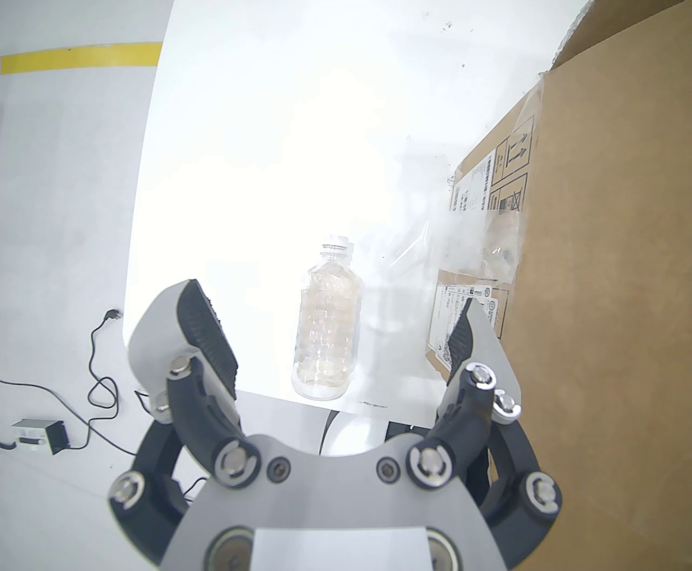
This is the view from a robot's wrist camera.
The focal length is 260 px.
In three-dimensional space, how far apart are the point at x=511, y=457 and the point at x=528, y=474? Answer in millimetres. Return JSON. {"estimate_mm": 6}
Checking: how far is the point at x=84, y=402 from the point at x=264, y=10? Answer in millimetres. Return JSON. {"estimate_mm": 1508}
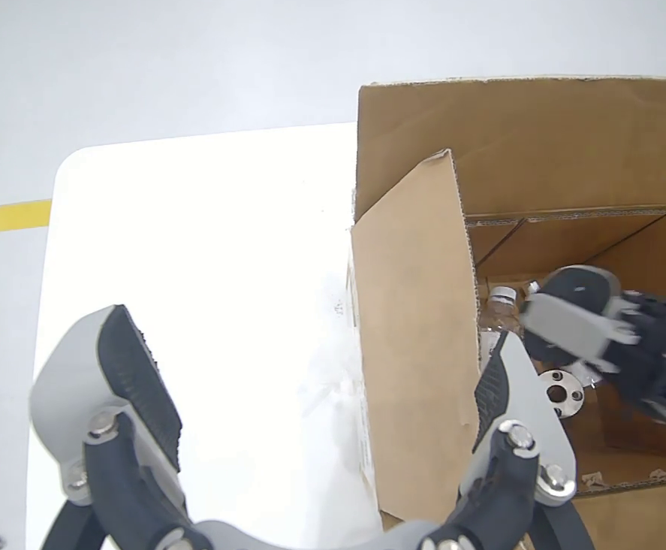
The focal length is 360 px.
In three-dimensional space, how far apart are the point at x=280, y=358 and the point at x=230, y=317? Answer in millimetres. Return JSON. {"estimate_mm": 85}
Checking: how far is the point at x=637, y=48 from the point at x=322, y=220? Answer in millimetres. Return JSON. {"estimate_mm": 1778}
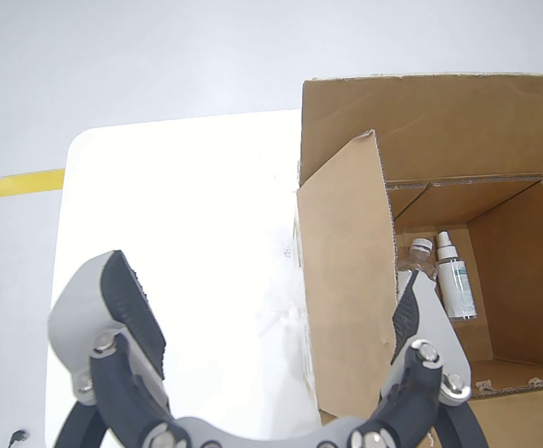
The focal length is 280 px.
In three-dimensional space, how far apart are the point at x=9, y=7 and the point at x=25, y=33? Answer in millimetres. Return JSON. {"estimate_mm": 320}
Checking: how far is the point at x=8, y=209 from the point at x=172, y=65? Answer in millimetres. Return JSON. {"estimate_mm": 999}
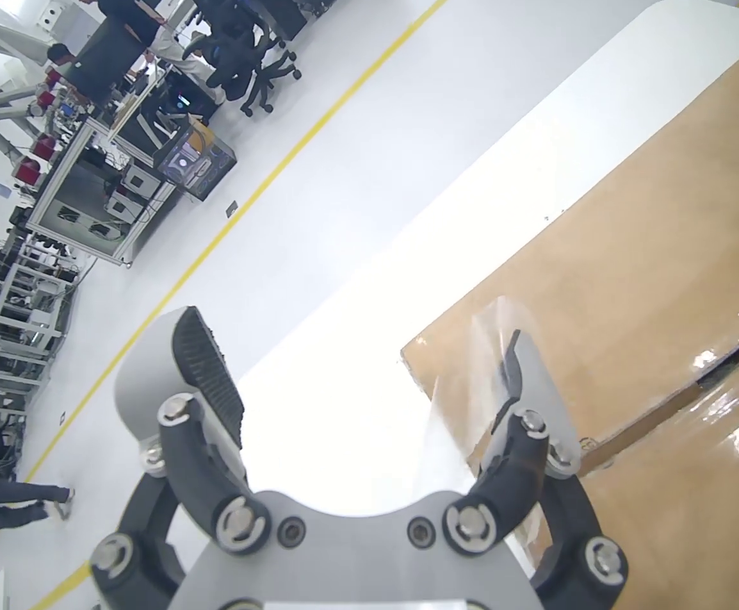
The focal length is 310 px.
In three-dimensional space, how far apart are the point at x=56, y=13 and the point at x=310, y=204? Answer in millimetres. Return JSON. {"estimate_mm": 4125}
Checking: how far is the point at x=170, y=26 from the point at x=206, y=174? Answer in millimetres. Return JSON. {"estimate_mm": 1481}
